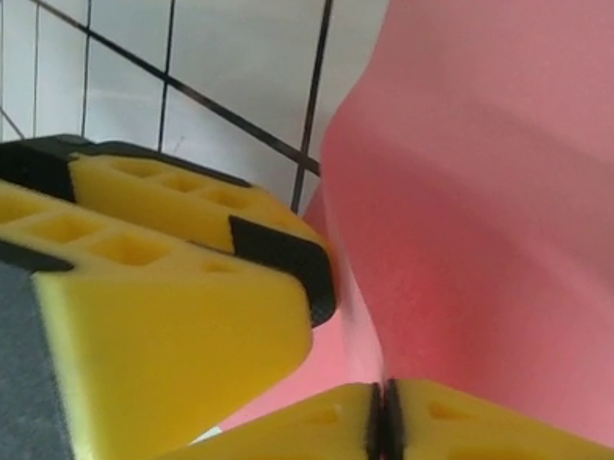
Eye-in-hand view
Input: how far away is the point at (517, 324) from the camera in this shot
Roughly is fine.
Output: The camera depth at the point at (517, 324) is 5 inches.
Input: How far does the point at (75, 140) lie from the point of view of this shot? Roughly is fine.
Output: The photo places the point at (75, 140) at a depth of 6 inches.
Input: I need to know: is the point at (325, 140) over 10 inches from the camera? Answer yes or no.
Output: no
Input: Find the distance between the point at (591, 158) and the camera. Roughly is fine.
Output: The estimated depth of the point at (591, 158) from the camera is 4 inches.
